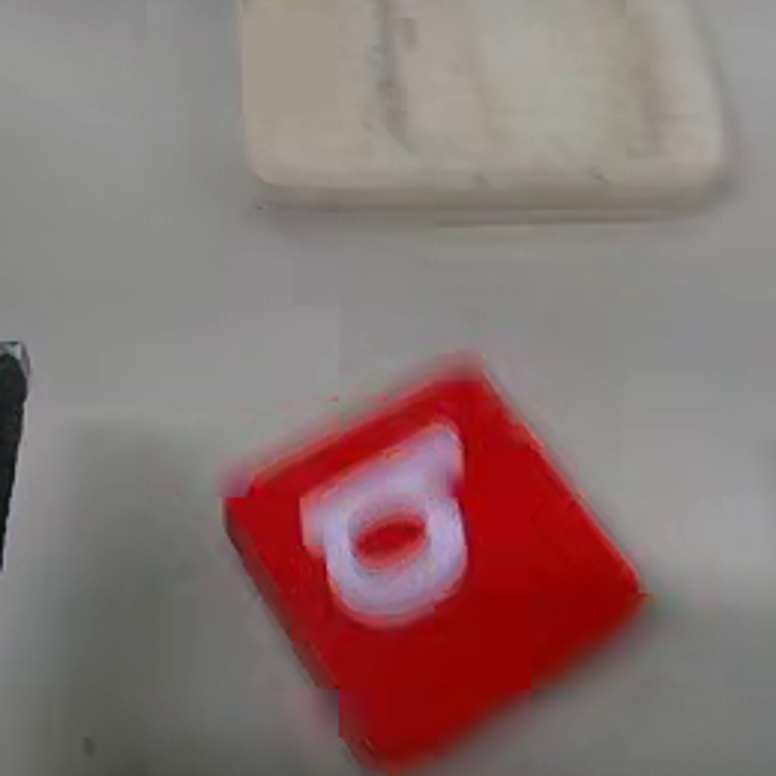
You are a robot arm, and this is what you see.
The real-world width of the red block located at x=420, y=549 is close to 1.2 inches.
